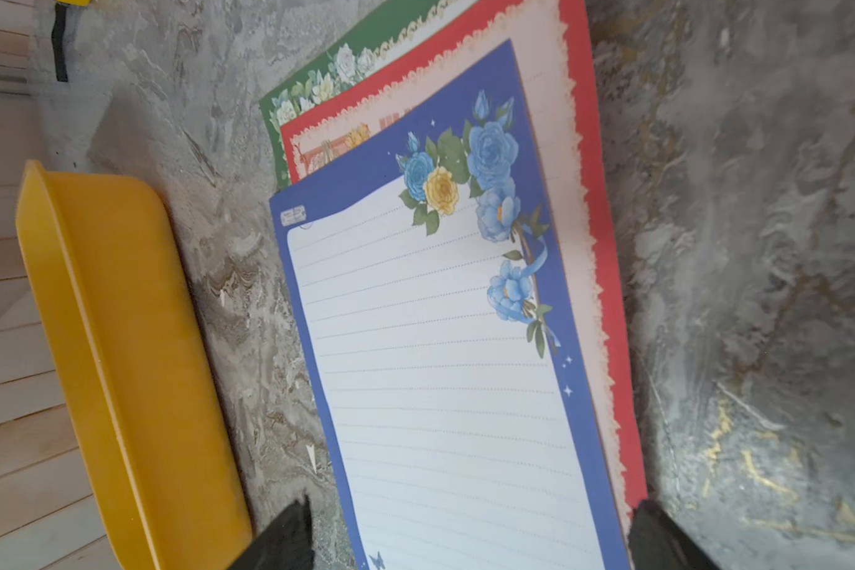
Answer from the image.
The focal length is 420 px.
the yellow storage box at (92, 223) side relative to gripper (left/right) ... Left.
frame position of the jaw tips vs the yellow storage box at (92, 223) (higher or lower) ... Lower.
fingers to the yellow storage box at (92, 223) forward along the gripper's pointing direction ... 21.5 centimetres.
